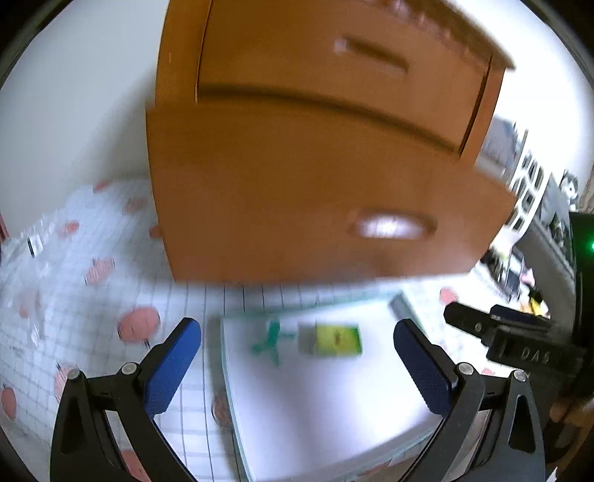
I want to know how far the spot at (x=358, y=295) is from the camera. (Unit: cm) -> about 38.4cm
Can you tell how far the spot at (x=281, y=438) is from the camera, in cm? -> about 19.8cm
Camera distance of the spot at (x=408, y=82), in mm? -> about 202mm
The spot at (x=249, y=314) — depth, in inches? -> about 11.9in
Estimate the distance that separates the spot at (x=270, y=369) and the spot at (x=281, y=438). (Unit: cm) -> about 9.2cm
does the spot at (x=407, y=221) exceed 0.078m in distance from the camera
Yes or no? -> yes
